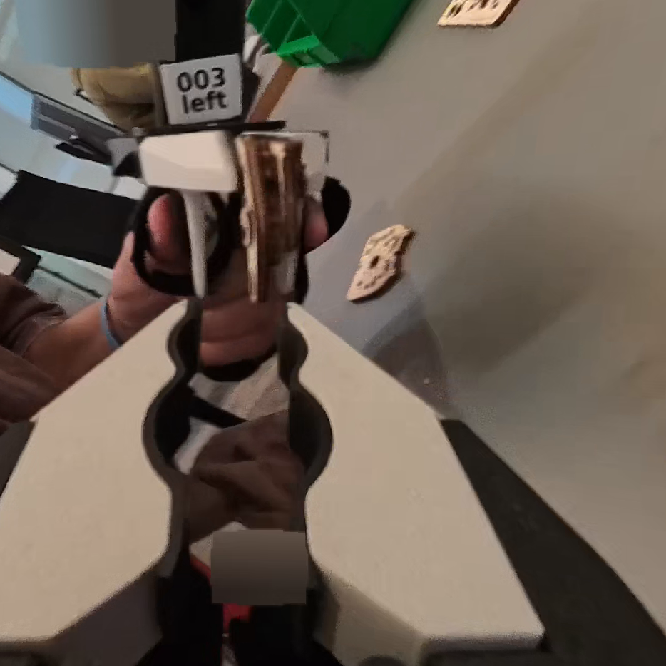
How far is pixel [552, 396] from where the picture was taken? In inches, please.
7.8 inches
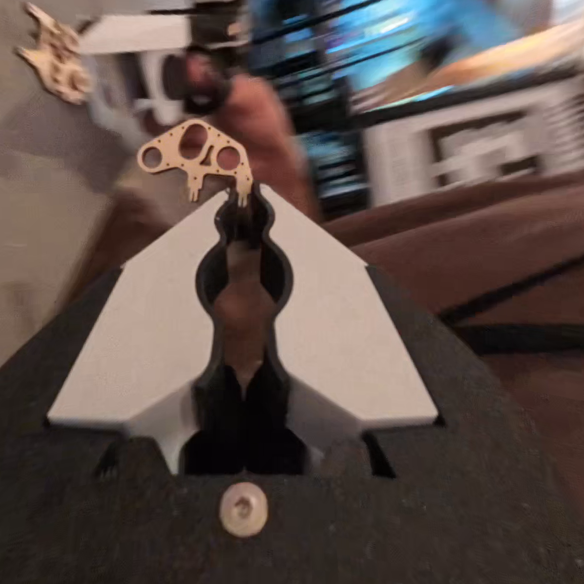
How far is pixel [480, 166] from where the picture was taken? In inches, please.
21.9 inches
